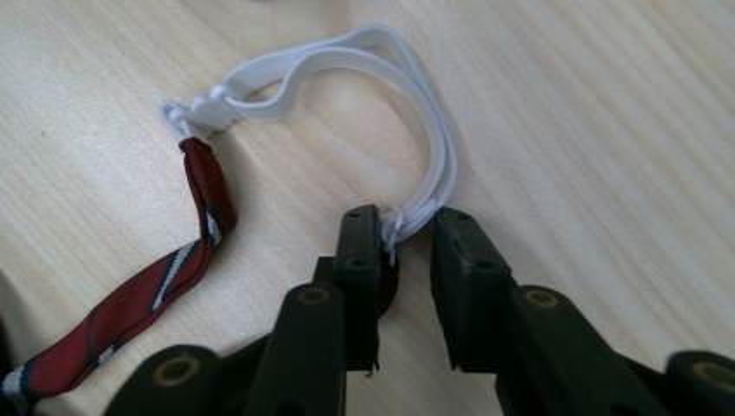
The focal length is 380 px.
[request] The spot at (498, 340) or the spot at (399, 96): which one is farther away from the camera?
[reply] The spot at (399, 96)
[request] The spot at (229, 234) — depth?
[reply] About 0.112 meters
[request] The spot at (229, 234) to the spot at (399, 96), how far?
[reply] About 0.065 meters
